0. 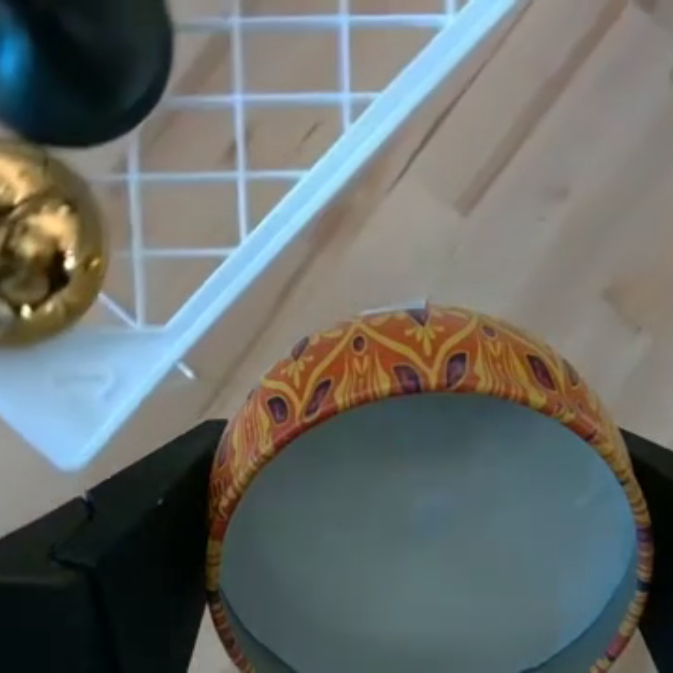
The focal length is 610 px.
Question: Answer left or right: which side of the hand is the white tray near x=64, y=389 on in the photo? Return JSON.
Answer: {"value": "left"}

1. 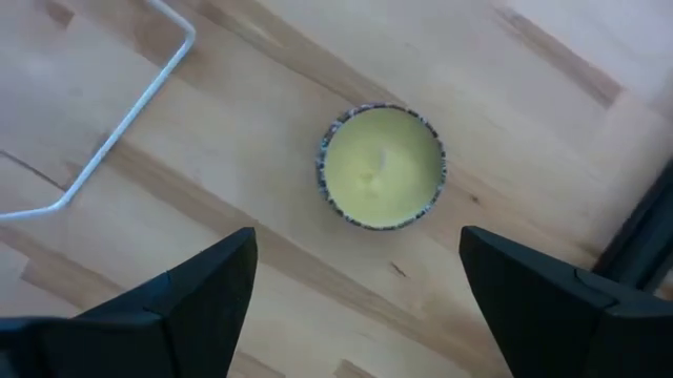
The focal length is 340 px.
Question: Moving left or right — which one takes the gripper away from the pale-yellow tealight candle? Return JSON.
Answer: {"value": "left"}

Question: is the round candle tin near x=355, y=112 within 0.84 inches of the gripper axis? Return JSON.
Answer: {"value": false}

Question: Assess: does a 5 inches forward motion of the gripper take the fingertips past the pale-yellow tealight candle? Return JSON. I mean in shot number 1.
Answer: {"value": true}

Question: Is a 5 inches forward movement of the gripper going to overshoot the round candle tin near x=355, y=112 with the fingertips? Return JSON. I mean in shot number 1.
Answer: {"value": true}

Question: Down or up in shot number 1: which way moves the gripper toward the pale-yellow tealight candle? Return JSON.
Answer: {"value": "up"}

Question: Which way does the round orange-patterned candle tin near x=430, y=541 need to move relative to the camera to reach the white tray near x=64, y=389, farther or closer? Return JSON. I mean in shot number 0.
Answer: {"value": "farther"}

